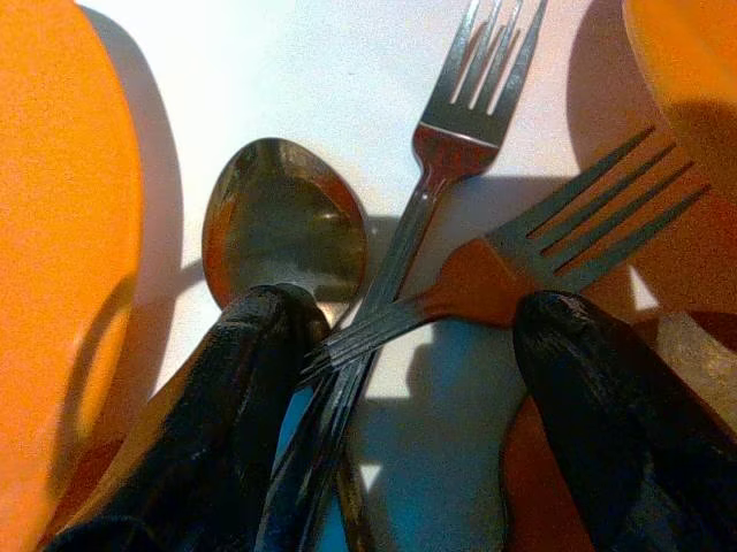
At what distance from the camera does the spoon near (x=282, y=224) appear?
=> about 4.5 in
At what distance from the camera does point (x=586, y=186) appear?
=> about 4.7 in
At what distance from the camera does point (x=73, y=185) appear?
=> about 4.4 in
